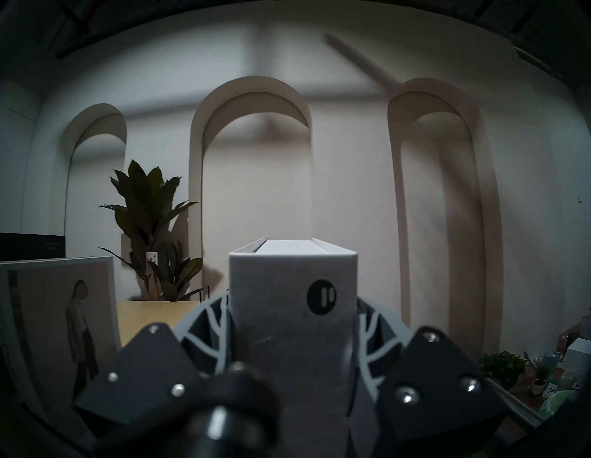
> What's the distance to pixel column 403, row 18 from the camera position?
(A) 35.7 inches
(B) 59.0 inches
B
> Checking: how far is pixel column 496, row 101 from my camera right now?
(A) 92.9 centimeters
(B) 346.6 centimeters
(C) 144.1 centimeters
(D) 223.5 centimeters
C
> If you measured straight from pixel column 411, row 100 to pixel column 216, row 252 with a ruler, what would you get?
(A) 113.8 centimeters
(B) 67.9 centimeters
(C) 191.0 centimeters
C
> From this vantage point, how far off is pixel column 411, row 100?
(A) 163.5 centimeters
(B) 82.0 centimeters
A
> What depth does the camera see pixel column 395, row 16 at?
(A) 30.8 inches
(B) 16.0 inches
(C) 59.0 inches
C
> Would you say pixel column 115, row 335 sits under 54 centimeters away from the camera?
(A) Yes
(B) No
A
